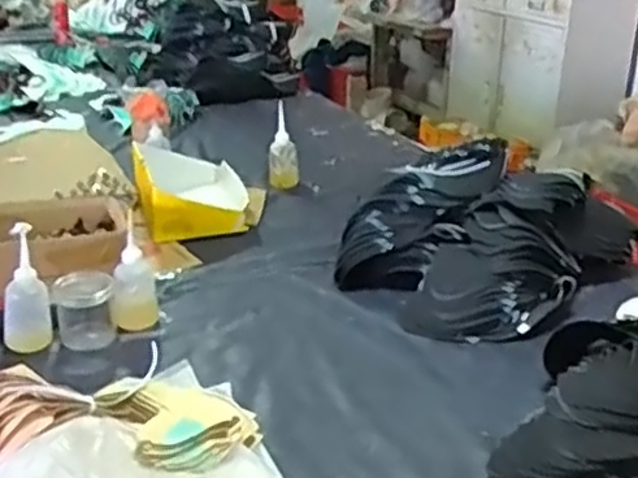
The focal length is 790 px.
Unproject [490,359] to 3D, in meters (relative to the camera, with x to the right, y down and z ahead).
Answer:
(0.250, 0.175, 1.155)

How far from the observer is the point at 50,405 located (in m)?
0.819

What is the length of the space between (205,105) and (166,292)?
108.6cm

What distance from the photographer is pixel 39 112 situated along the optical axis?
2242 millimetres

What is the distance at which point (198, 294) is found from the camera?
1.308 metres

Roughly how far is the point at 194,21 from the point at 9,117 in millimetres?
604

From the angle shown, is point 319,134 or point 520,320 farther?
point 319,134

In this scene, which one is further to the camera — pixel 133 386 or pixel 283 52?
pixel 283 52

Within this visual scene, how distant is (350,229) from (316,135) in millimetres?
769

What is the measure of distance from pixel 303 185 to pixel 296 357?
70.5 cm

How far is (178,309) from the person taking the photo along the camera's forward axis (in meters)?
1.267

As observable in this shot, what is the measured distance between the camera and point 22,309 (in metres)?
1.141

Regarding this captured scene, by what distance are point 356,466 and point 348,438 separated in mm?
51

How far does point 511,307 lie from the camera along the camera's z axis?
1.185 meters

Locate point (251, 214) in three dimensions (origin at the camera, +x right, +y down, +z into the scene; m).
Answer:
(-0.131, -0.047, 1.545)

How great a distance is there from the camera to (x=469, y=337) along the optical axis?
47.10 inches

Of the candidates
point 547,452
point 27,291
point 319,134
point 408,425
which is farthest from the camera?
point 319,134

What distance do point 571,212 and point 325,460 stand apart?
671 mm

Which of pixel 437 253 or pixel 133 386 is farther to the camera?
pixel 437 253

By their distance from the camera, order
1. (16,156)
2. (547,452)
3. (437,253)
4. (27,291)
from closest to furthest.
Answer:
(547,452) < (27,291) < (437,253) < (16,156)

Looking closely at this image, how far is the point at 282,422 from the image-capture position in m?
1.004

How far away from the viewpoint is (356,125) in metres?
2.270

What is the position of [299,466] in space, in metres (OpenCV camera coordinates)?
(-0.023, 0.265, 0.924)
